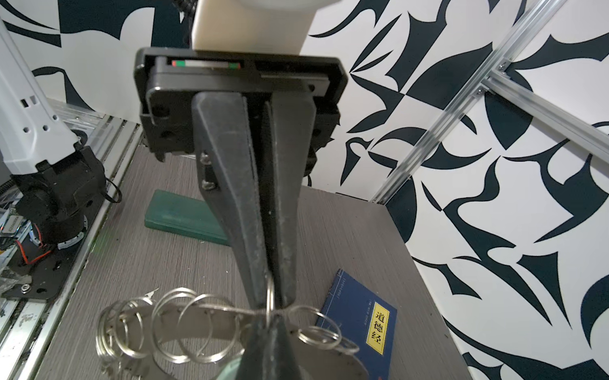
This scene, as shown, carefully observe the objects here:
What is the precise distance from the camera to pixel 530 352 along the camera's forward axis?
0.558m

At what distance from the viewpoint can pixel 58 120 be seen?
0.285 metres

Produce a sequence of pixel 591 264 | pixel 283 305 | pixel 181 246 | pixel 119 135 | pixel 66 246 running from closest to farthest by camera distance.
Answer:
pixel 283 305 < pixel 66 246 < pixel 181 246 < pixel 591 264 < pixel 119 135

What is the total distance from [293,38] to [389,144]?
2.395ft

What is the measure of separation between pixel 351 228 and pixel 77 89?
715 mm

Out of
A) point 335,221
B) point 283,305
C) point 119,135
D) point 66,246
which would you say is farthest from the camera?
point 335,221

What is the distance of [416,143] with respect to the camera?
82.3 centimetres

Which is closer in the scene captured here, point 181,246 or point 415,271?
point 181,246

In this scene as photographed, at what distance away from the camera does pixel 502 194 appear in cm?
64.0

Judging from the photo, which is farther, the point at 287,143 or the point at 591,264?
the point at 591,264

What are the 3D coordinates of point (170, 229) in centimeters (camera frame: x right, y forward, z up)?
(-24.1, 46.3, -6.7)

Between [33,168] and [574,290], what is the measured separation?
80.4cm

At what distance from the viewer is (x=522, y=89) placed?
2.009ft

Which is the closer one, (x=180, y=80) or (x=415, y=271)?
(x=180, y=80)

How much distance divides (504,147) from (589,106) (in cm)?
13.6

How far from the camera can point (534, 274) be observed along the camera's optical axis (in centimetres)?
57.2

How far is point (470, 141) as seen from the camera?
72.1cm

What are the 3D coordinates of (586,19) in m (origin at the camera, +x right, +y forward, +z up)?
(0.516, 0.567, 0.299)

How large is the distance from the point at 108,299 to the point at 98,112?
43.6 cm

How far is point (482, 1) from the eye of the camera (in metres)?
0.597

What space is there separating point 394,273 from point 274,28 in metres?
0.660

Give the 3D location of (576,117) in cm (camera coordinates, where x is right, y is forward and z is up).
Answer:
(46.7, 53.9, 12.1)

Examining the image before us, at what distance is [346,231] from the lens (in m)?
0.709
